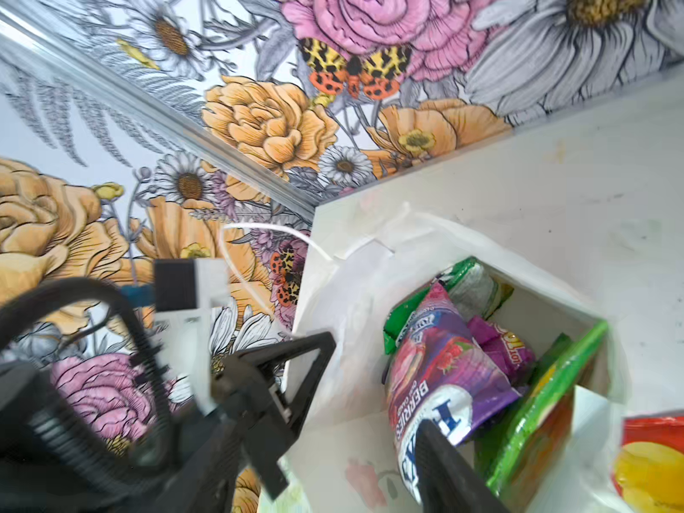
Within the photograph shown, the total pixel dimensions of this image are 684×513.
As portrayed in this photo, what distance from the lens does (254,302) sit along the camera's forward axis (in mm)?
681

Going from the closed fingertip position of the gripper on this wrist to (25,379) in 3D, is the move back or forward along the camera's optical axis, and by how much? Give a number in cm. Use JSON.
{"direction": "forward", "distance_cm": 2.1}

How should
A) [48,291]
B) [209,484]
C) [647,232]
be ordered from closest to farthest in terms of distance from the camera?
[209,484], [48,291], [647,232]

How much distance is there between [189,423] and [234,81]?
0.498 metres

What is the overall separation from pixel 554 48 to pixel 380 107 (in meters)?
0.223

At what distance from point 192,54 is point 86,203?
0.295 metres

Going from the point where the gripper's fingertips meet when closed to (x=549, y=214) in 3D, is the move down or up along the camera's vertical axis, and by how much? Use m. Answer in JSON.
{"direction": "up", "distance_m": 0.105}

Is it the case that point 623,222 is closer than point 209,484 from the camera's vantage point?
No

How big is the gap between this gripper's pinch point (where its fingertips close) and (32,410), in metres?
0.123

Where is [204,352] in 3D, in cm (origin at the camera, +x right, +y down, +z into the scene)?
(-8.6, 5.6, 17.1)

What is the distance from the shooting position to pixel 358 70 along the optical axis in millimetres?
435

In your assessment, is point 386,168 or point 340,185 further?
point 340,185

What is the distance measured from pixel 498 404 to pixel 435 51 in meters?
0.399

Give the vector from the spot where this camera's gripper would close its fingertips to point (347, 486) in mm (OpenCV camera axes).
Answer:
(10, 110, 122)

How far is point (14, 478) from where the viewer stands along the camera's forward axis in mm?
100

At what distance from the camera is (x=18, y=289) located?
0.405 metres

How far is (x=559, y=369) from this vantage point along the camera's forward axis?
17.1 centimetres

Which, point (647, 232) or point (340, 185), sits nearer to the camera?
point (647, 232)

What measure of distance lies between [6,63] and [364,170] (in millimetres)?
618

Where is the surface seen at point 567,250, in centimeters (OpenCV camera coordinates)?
(27.2, -0.5, 36.8)

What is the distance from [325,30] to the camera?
15.42 inches

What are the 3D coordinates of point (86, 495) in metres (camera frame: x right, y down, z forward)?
(-0.117, 0.102, 0.119)

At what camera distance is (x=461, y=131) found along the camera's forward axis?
20.15 inches

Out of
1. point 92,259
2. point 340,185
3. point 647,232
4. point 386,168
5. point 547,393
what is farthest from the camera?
point 340,185

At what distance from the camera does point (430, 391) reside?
20.1cm

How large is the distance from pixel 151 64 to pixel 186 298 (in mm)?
502

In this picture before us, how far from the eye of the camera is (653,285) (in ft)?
1.014
